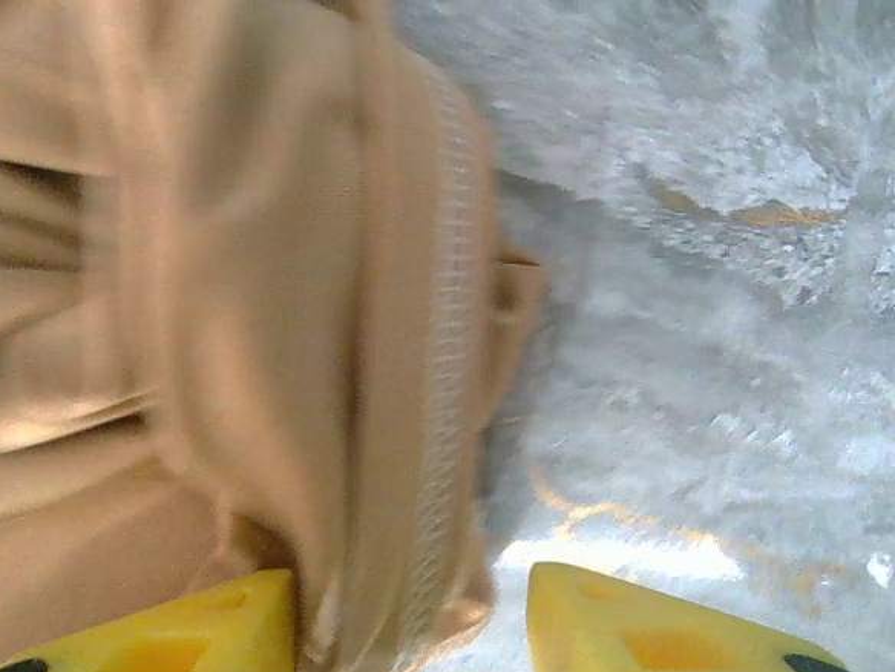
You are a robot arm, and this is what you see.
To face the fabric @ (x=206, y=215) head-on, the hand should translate 0.028 m to the left and 0.056 m up.
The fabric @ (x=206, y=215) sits 0.081 m from the camera.
